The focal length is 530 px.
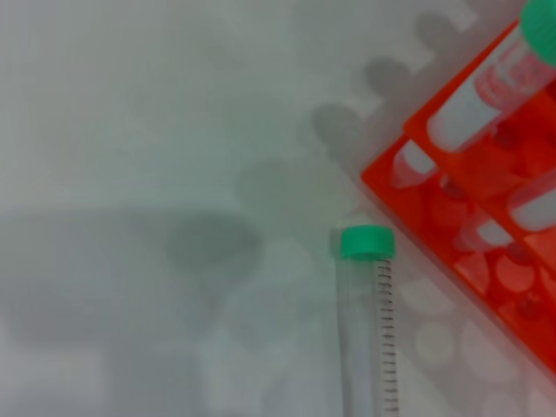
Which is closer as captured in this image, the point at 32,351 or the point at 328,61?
the point at 32,351

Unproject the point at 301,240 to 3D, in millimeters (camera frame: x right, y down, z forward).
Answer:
(13, 13, 227)

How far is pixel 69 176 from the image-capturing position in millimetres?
218

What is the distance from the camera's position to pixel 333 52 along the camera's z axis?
0.256 meters

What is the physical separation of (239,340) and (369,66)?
0.471ft

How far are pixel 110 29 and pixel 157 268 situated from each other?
0.366ft

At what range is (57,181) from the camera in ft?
0.710

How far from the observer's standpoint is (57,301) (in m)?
0.203

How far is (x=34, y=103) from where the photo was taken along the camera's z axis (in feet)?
0.738

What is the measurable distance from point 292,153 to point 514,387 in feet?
0.450

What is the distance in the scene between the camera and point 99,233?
213mm

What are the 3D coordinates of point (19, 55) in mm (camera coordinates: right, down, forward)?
(-109, -67, 230)

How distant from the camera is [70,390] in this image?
0.643 ft

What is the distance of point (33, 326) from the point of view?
20.0 cm

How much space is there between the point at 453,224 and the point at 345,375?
0.251ft

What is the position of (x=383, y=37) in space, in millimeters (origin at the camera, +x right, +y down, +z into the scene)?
(55, -86, 264)

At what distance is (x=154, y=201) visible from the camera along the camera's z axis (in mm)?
221

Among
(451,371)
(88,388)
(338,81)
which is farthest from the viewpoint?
(338,81)

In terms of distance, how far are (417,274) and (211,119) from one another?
11.3 centimetres

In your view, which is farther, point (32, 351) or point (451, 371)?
point (451, 371)

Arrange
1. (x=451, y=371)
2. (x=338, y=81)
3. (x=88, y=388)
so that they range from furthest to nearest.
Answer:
(x=338, y=81) > (x=451, y=371) > (x=88, y=388)

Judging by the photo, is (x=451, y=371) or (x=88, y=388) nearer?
(x=88, y=388)

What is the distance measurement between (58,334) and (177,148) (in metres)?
0.088
